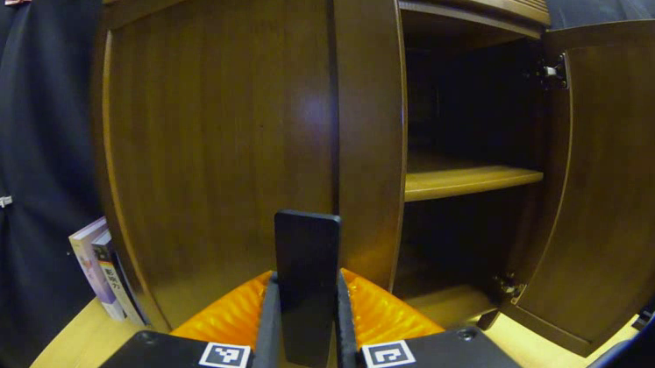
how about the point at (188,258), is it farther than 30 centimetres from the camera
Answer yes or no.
No
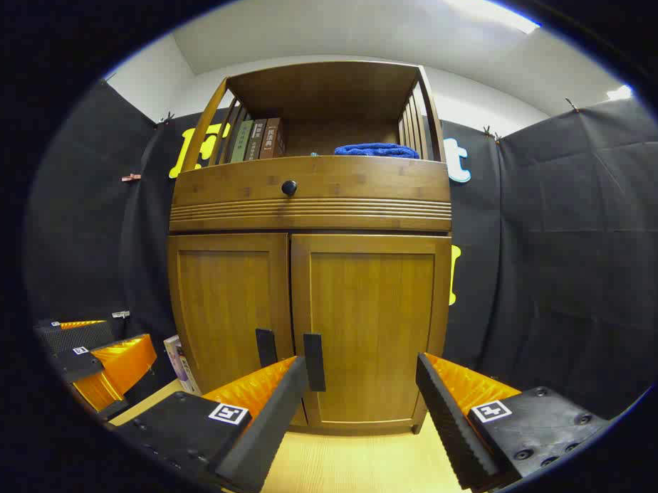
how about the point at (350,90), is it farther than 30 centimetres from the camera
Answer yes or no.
Yes
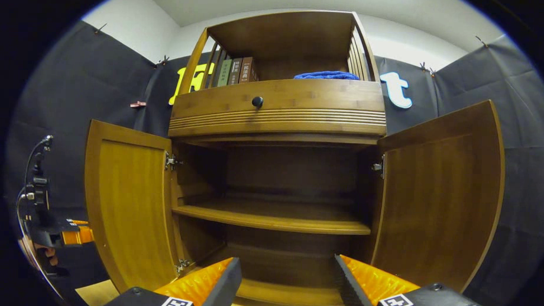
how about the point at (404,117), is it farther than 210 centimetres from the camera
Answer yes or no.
No
